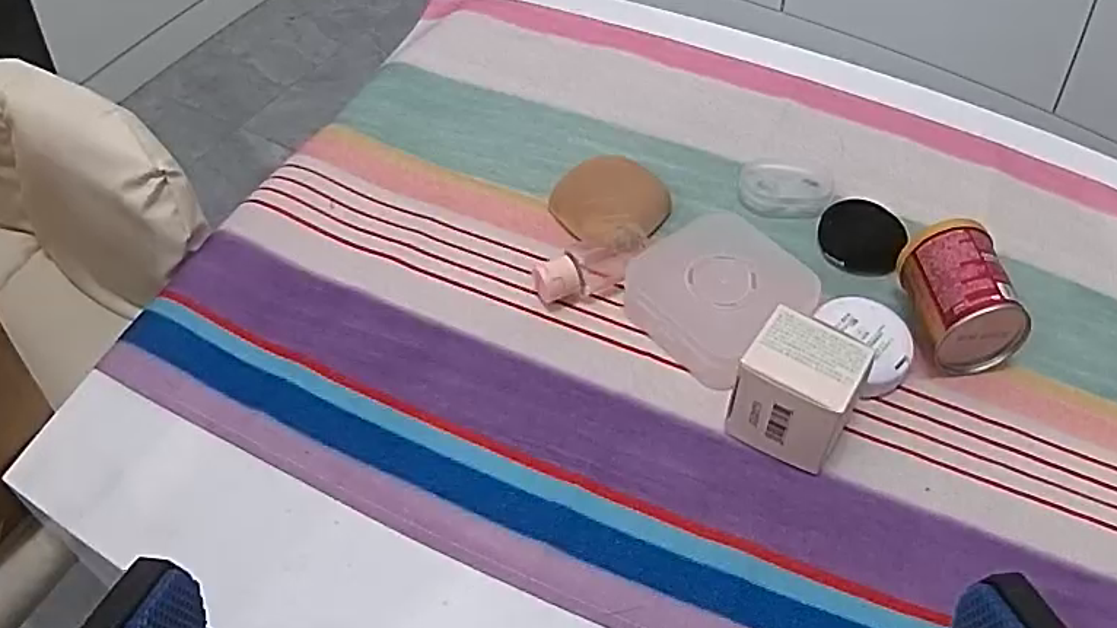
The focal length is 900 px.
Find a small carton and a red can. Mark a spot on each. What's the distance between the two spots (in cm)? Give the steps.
Small carton: at (798, 373), depth ≈ 38.1 cm
Red can: at (951, 274), depth ≈ 42.6 cm
Gap across the image ≈ 10.4 cm
Depth gap = 42.6 - 38.1 = 4.5 cm
Distance = sqrt(gap across the image^2 + depth gap^2) = sqrt(10.4^2 + 4.5^2) = 11.3 cm
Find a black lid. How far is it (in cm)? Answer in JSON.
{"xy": [862, 235], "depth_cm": 50.0}
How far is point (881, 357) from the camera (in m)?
0.433
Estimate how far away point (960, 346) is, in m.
0.428
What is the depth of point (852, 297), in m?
0.481
